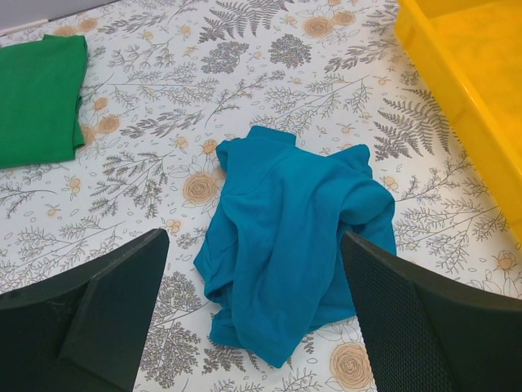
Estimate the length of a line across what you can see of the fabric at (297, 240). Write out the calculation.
True size: about 18.2 cm
Edge pixels: (273, 365), (315, 155)
Size in the image = sqrt((315 - 273)^2 + (365 - 155)^2) = 214 px
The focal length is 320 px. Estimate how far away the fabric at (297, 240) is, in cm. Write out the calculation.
Depth = focal length * true size / size in the image = 320 * 18.2 / 214 = 27.2 cm
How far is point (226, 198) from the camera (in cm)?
29.7
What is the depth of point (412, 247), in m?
0.32
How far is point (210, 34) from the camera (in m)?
0.46
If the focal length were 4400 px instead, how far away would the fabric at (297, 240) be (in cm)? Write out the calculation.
Depth = focal length * true size / size in the image = 4400 * 18.2 / 214 = 374.2 cm
